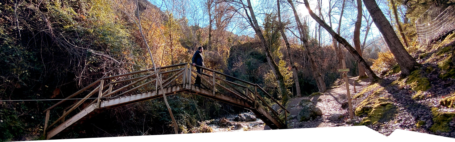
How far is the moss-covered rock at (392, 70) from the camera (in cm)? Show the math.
Edge pixels: (386, 75), (400, 68)
True size: about 36.5 cm
Size in pixels = sqrt((400 - 386)^2 + (75 - 68)^2) = 16 px
Focal length: about 250 px
Distance = focal length * true size / size in pixels = 250 * 36.5 / 16 = 570.3 cm
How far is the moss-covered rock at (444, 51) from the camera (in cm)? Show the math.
Edge pixels: (436, 53), (453, 47)
True size: about 31.4 cm
Size in pixels = sqrt((453 - 436)^2 + (53 - 47)^2) = 18 px
Distance = focal length * true size / size in pixels = 250 * 31.4 / 18 = 436.1 cm
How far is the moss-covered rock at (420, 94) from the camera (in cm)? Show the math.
Edge pixels: (412, 96), (426, 95)
True size: about 20.6 cm
Size in pixels = sqrt((426 - 412)^2 + (96 - 95)^2) = 14 px
Distance = focal length * true size / size in pixels = 250 * 20.6 / 14 = 367.9 cm
